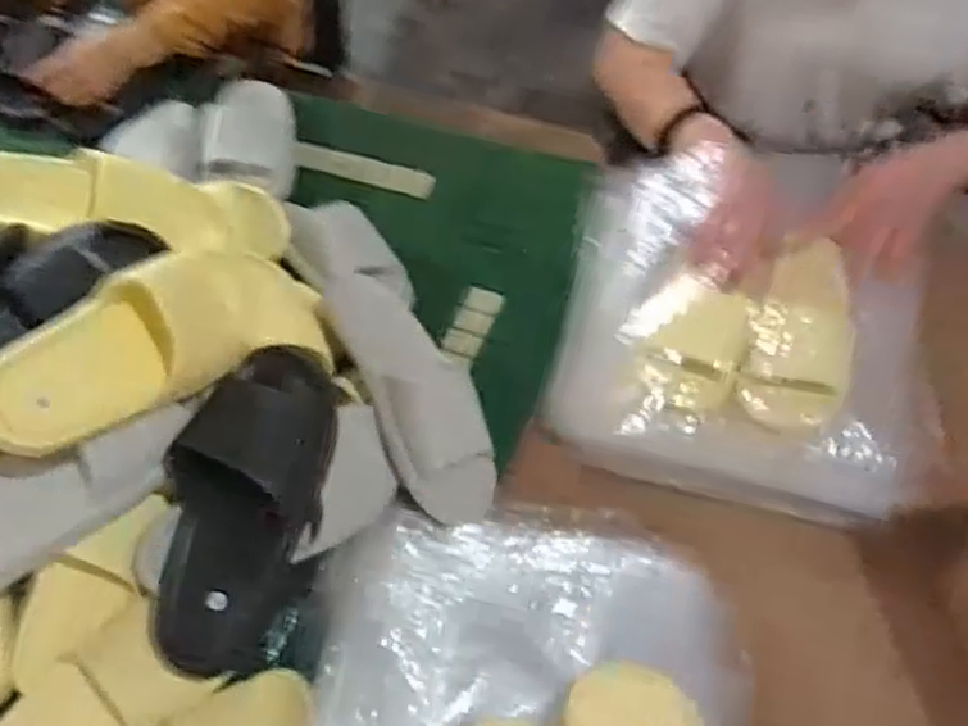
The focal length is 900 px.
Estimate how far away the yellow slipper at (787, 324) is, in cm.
91.4
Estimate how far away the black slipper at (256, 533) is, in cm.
75.0
